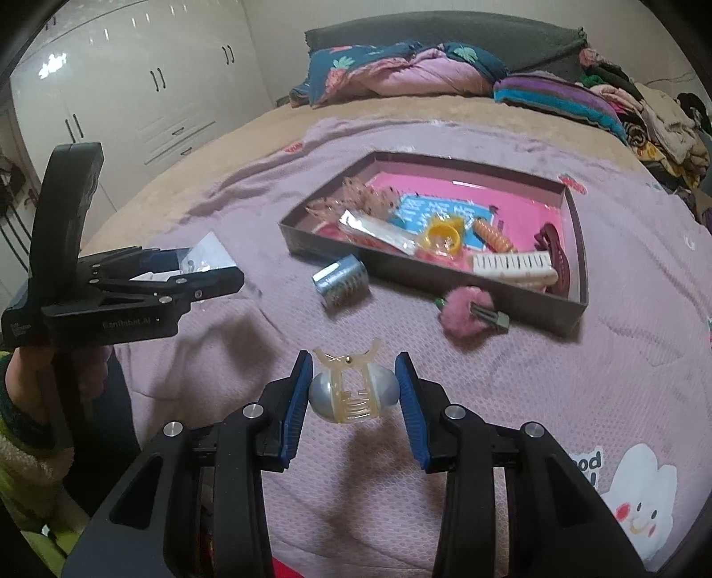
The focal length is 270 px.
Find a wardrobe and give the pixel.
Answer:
(134, 89)

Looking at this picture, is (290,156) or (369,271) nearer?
(369,271)

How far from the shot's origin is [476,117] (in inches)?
25.06

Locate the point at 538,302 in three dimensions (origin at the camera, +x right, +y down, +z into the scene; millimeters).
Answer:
(137, 7, 169)

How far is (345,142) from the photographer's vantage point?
0.522 metres

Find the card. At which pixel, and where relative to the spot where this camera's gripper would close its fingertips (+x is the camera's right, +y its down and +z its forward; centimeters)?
(209, 251), offset (-11.4, -6.8, 6.3)

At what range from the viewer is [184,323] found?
0.863 feet

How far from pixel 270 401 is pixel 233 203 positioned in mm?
442

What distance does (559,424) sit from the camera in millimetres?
131

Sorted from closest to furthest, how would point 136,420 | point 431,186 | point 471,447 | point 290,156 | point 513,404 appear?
point 471,447
point 513,404
point 136,420
point 431,186
point 290,156

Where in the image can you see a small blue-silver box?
[341,280]

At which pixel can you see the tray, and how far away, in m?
(543, 311), 0.171 m

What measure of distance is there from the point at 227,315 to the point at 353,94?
4.342 ft

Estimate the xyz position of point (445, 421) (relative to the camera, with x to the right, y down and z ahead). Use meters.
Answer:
(0.027, 0.038, 0.071)

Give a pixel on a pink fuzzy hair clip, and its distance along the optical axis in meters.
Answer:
(463,314), 0.178 meters

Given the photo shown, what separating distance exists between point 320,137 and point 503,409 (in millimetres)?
612

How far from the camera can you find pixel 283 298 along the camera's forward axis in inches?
9.98

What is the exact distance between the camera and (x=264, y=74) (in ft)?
6.781

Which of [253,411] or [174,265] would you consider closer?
[253,411]

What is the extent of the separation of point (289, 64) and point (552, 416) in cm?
299.2

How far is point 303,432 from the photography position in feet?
0.555

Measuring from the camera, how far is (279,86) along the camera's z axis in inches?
84.20
